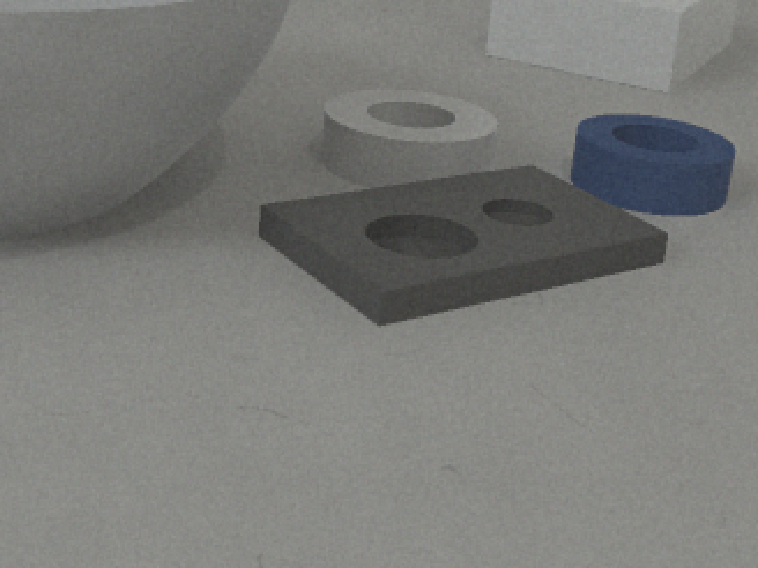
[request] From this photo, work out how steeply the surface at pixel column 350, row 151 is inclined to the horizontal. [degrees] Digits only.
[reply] 90
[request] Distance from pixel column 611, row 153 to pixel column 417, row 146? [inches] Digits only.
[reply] 3
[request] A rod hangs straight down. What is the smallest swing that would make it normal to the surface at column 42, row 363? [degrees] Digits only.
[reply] 0
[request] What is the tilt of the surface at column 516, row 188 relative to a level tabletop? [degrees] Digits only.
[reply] 1
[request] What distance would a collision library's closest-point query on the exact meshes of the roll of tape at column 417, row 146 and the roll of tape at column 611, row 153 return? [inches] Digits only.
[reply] 1
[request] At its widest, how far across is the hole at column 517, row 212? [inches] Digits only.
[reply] 1
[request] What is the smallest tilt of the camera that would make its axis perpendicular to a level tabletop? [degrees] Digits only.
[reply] 66
